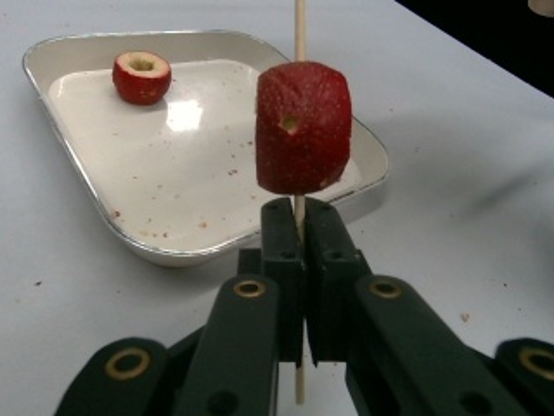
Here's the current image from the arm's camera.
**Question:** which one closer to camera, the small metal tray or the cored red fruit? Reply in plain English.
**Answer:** The cored red fruit is the nearer one.

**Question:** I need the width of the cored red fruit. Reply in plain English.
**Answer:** That'd be about 0.02 m.

